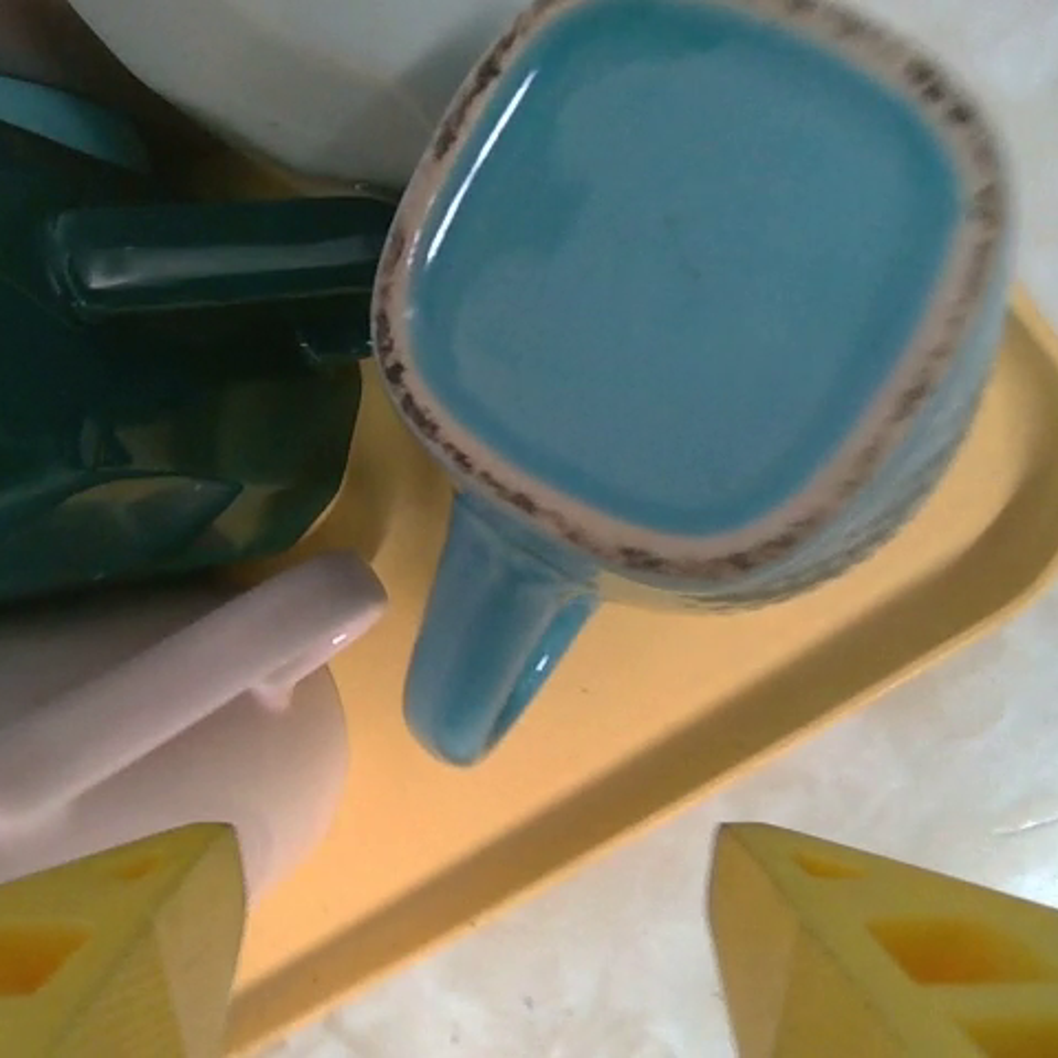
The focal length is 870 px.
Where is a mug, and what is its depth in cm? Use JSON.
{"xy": [688, 296], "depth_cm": 7.4}
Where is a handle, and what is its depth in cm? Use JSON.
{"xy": [258, 644], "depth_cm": 14.6}
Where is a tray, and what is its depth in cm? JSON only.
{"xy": [660, 704], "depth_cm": 18.2}
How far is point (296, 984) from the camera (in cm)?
21.0
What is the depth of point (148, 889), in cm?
7.5
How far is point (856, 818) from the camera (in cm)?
17.5
